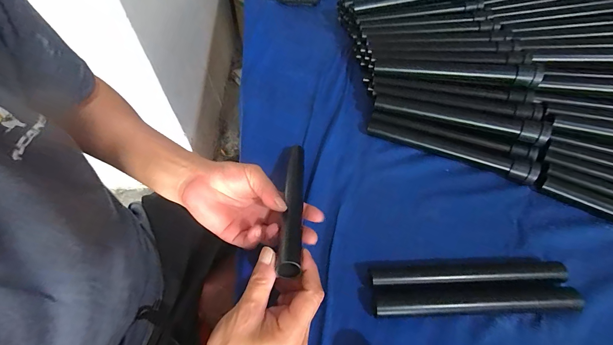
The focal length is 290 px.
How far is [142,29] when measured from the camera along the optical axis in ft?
2.688

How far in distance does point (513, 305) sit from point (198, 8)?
1.332 m

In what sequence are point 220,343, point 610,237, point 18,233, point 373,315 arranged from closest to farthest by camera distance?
point 18,233 < point 220,343 < point 373,315 < point 610,237

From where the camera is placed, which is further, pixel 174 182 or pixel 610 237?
pixel 610 237

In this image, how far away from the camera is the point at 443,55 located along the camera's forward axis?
0.500 m

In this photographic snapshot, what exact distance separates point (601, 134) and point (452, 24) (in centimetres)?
29.8

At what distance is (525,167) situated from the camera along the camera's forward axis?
418 millimetres

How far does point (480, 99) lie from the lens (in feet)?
1.528

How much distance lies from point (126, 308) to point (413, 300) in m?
0.302

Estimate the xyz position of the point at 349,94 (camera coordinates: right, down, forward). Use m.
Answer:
(0.082, -0.148, 0.559)

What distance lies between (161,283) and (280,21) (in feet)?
2.085

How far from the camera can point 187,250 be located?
0.477m

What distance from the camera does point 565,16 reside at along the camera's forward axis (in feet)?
1.715

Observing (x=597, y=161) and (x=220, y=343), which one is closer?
(x=220, y=343)

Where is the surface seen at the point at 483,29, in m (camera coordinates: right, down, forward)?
(0.320, -0.259, 0.532)

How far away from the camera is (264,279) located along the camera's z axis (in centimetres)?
26.9

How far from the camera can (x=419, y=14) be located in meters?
0.584

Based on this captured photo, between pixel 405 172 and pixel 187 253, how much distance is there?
0.367 meters

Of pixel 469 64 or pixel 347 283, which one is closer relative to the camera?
pixel 347 283

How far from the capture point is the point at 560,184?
1.352 feet

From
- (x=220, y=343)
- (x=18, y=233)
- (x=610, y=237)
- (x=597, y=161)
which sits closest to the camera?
(x=18, y=233)

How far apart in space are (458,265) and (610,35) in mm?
476

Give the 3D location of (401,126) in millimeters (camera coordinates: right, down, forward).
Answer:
(154, -75, 477)
